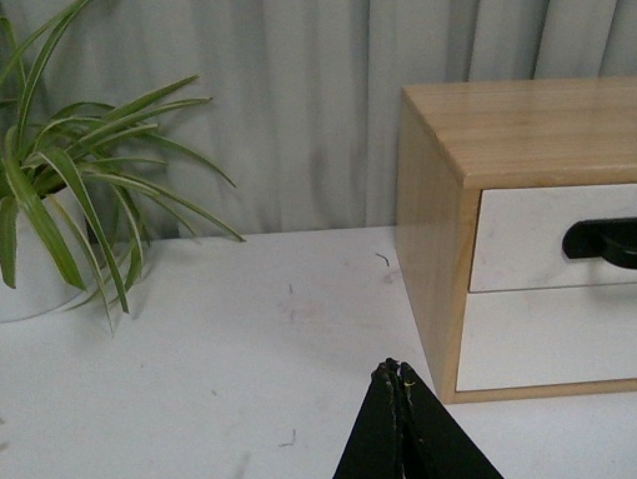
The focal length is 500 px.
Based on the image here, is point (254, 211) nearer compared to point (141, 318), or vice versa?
point (141, 318)

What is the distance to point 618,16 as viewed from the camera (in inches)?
21.03

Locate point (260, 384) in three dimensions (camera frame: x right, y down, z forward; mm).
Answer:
(-52, 130, 444)

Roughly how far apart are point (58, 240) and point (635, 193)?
469 millimetres

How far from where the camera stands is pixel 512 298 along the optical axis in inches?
13.91

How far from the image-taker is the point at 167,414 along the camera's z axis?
0.420 m

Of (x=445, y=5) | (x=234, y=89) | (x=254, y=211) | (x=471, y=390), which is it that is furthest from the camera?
(x=254, y=211)

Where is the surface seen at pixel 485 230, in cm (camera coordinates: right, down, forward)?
(11.0, -0.6, 32.6)

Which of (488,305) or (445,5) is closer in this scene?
(488,305)

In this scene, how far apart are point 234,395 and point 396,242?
289 millimetres

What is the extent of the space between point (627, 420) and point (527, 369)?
9.0 centimetres

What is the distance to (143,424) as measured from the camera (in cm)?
41.2

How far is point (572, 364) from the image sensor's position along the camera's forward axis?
0.388 meters

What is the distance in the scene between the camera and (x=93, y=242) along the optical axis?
0.611 m

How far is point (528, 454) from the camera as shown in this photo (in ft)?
1.191

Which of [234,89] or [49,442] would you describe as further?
[234,89]

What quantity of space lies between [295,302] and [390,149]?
0.224 m

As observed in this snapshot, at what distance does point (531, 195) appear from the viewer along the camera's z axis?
31.6 cm

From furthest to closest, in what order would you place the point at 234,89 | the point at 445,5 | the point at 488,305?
the point at 234,89 > the point at 445,5 > the point at 488,305

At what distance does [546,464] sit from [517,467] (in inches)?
0.86

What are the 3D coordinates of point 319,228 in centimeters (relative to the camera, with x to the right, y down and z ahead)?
(0.1, -1.5, 69.3)

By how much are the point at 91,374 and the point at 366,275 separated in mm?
307

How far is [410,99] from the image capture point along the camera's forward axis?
48.3cm
